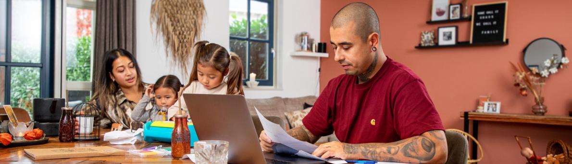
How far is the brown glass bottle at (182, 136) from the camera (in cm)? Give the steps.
Opposite edges: (181, 114), (180, 158)
Real size ≈ 13.1 cm
Apparent size = √((181 − 180)² + (158 − 114)²) = 44 px
Focal length ≈ 490 px
Depth = focal length × real size ÷ apparent size = 490 × 13.1 ÷ 44 = 145.9 cm
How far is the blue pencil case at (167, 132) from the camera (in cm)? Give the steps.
Opposite edges: (143, 132), (197, 136)
Real size ≈ 21.1 cm
Apparent size = √((197 − 143)² + (136 − 132)²) = 54 px
Depth = focal length × real size ÷ apparent size = 490 × 21.1 ÷ 54 = 191.5 cm
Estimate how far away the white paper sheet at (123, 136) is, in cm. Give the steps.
Opposite edges: (103, 139), (142, 135)
Real size ≈ 15.0 cm
Apparent size = √((142 − 103)² + (139 − 135)²) = 39 px
Depth = focal length × real size ÷ apparent size = 490 × 15.0 ÷ 39 = 188.5 cm
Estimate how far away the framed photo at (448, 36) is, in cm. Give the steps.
Opposite edges: (437, 36), (457, 35)
Real size ≈ 21.2 cm
Apparent size = √((457 − 437)² + (36 − 35)²) = 20 px
Depth = focal length × real size ÷ apparent size = 490 × 21.2 ÷ 20 = 519.4 cm
